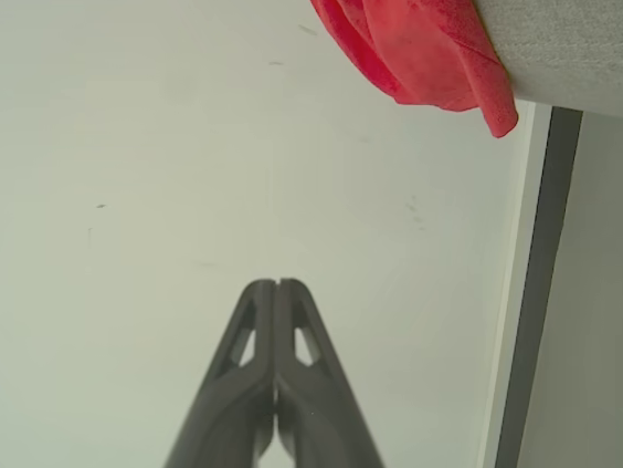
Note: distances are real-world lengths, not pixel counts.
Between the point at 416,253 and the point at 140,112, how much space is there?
1.246 feet

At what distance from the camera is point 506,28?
0.256 meters

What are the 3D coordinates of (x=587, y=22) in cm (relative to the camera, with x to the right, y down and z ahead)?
(10.3, -7.9, 20.8)

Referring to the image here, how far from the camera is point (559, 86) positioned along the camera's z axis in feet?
0.875

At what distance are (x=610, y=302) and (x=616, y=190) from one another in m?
0.138

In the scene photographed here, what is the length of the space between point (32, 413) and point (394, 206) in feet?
1.861

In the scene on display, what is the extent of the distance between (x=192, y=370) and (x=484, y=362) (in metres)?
0.424

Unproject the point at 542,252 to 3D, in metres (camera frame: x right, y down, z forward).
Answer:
(0.312, 0.025, 0.726)

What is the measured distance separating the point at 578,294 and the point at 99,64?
658mm

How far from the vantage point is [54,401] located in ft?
2.334

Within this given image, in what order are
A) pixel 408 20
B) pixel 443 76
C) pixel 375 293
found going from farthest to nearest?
pixel 375 293 > pixel 443 76 > pixel 408 20

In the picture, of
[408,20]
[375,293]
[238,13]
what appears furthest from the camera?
[375,293]

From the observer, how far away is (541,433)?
2.630 feet

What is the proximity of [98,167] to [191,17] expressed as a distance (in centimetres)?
19.5

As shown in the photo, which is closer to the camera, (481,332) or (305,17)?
(305,17)

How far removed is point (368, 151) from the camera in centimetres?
65.2

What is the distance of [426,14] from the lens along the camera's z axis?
26.3 centimetres

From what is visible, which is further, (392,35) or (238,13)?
(238,13)

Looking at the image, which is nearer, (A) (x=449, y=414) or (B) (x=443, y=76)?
(B) (x=443, y=76)

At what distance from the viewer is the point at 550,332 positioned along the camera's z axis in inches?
30.56

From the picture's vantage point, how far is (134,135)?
0.611 m

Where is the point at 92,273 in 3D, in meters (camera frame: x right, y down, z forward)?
(-0.272, 0.049, 0.660)

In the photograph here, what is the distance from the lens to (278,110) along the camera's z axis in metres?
0.623
